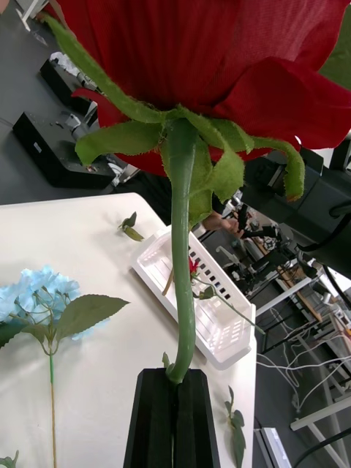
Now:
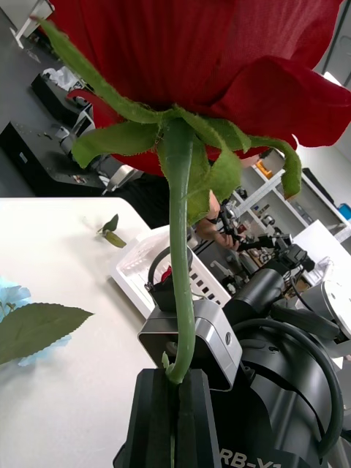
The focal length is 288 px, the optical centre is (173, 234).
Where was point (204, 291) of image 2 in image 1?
[211, 279]
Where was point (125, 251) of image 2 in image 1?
[144, 245]
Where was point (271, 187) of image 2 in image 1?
hidden
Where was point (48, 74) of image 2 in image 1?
[56, 60]
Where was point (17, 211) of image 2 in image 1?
[54, 213]
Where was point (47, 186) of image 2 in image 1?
[61, 175]
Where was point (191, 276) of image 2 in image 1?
[200, 266]
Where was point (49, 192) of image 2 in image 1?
[62, 181]
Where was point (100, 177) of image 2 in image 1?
[109, 164]
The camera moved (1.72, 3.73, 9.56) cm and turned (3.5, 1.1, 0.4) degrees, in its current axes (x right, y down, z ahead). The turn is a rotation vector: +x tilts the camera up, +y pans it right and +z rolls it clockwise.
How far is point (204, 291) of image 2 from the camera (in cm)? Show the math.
Match in image 1: (211, 279)
Lens distortion: small
With the camera's turn undone = (211, 279) rotated by (-3.5, -1.1, -0.4) degrees = (206, 297)
Disparity in y = 297 - 291 = 6 px, too small to triangulate
Depth by eye ~ 83.4 cm
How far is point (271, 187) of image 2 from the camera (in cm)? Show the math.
Match in image 1: hidden, so can't triangulate
Depth by eye ~ 488.8 cm
